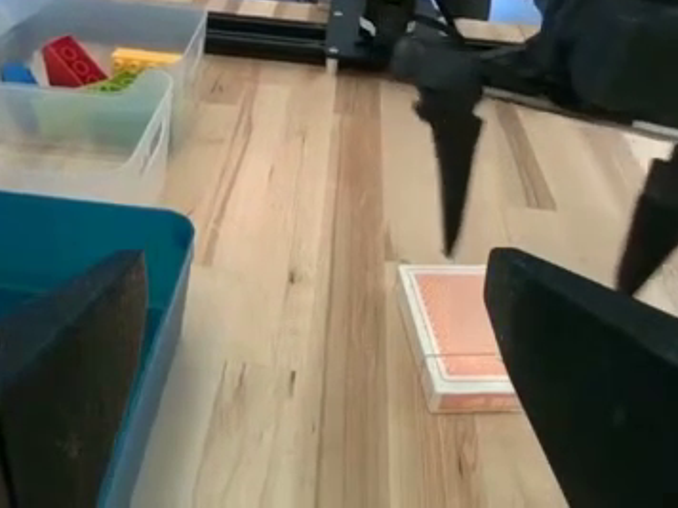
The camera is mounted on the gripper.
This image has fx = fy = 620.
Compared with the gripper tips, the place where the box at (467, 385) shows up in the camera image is lower.
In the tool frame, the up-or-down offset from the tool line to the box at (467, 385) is 15.0 cm down.
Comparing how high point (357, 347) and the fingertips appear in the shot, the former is lower.
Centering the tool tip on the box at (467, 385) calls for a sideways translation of 8.8 cm right.
